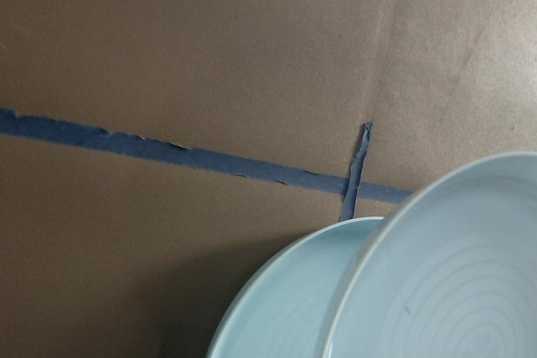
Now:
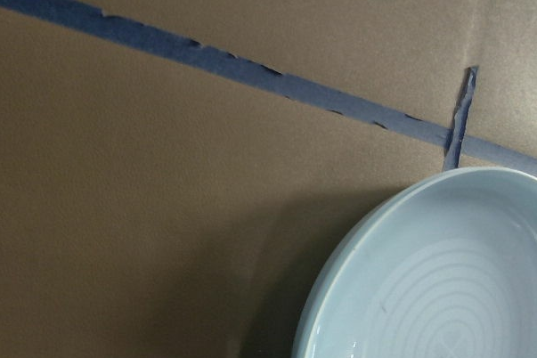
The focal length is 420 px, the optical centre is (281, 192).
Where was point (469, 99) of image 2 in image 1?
[364, 151]
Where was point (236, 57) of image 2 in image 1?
[143, 139]
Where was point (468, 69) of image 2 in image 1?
[363, 126]
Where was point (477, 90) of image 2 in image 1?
[372, 142]
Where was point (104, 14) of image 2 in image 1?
[17, 115]
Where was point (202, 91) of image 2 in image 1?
[113, 171]
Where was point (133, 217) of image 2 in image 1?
[54, 285]
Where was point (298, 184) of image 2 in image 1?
[206, 241]
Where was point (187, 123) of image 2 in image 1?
[100, 200]
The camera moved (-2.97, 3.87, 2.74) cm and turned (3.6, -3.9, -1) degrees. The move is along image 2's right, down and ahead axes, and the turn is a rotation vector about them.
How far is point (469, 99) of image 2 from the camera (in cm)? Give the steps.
In image 1: (364, 151)
Lens distortion: small
Corrected for the turn = (364, 151) rotated by (-3.6, 3.9, 1) degrees = (394, 179)
Disparity in y = 179 - 99 = 80 px
Pixels from centre = 179 - 192 = -13 px
Depth = (focal length · move down - pixels from centre · move ahead) / disparity = (420 · 3.87 - (-13) · 2.74) / 80 = (1625.4 - (-35.62)) / 80 = 1661.02 / 80 = 20.8 cm
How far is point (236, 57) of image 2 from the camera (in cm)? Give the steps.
In image 1: (143, 139)
Lens distortion: small
Corrected for the turn = (143, 139) rotated by (-3.6, 3.9, 1) degrees = (175, 164)
Disparity in y = 164 - 57 = 107 px
Pixels from centre = 164 - 192 = -28 px
Depth = (focal length · move down - pixels from centre · move ahead) / disparity = (420 · 3.87 - (-28) · 2.74) / 107 = (1625.4 - (-76.72)) / 107 = 1702.12 / 107 = 15.9 cm
